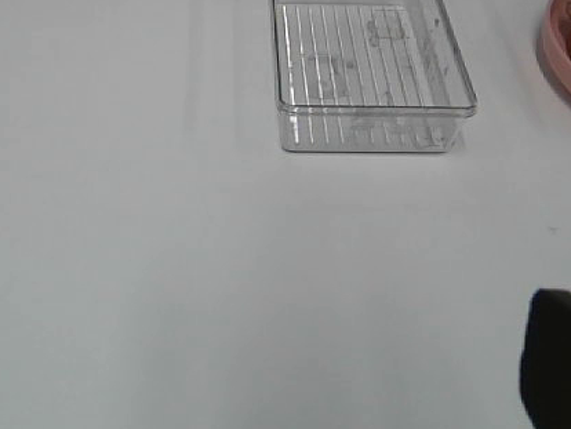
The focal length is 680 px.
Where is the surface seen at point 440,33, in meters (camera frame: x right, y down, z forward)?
(0.117, -0.137, 0.513)

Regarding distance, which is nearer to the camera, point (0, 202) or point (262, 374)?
point (262, 374)

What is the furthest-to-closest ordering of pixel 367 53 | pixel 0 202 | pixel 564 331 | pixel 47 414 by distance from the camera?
pixel 367 53
pixel 0 202
pixel 47 414
pixel 564 331

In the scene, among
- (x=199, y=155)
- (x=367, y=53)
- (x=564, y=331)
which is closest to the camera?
(x=564, y=331)

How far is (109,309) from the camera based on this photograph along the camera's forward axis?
39.1 cm

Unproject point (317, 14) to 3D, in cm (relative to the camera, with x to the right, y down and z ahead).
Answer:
(2.8, -17.2, 57.6)

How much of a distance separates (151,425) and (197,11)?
348 millimetres

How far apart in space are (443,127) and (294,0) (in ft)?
0.66

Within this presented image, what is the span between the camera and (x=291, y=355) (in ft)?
1.26

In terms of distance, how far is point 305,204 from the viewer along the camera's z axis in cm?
44.8

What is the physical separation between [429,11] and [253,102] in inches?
6.35

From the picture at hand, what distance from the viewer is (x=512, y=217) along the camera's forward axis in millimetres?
455

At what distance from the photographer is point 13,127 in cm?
46.9

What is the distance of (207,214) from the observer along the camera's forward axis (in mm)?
437

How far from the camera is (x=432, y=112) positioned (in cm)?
45.1

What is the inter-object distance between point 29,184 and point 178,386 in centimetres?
17.3

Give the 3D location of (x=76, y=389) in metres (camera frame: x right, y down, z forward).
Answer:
(-0.110, 0.092, 0.362)

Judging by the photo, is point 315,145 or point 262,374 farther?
point 315,145

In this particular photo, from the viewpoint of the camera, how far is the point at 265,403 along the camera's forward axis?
1.201 feet

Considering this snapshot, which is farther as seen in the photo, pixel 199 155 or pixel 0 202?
pixel 199 155

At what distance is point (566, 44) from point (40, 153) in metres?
0.42

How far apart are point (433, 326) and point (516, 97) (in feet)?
0.72

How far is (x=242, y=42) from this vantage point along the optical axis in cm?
54.4
